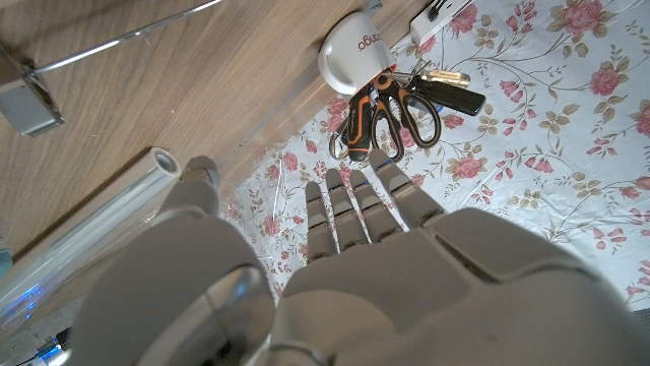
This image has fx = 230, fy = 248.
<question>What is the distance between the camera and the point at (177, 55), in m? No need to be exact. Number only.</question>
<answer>0.20</answer>
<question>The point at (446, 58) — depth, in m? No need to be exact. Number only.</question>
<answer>0.56</answer>
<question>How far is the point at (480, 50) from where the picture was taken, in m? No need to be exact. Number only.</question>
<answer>0.53</answer>
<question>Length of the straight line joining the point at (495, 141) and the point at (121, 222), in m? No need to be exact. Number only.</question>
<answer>0.77</answer>
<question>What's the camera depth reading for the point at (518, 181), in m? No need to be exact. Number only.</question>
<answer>0.57</answer>
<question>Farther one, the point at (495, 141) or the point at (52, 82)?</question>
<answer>point at (495, 141)</answer>
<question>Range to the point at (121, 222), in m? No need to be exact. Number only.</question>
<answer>0.32</answer>
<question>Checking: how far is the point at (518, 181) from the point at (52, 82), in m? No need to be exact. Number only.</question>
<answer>0.80</answer>
